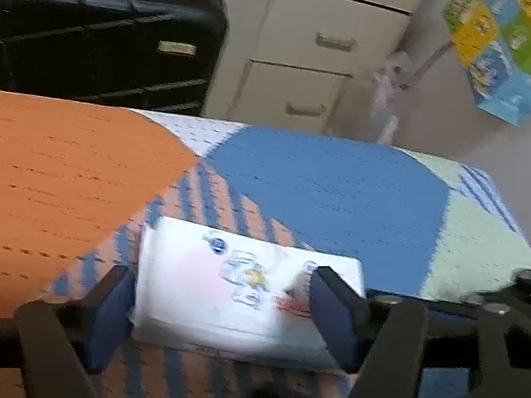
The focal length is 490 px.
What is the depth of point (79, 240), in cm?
17.4
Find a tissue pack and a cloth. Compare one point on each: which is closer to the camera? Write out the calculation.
Tissue pack: at (246, 287), depth ≈ 14.9 cm
Cloth: at (27, 165), depth ≈ 19.1 cm
Depths: 14.9 < 19.1
Answer: tissue pack
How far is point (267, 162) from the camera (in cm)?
23.8
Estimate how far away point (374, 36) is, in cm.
103.1
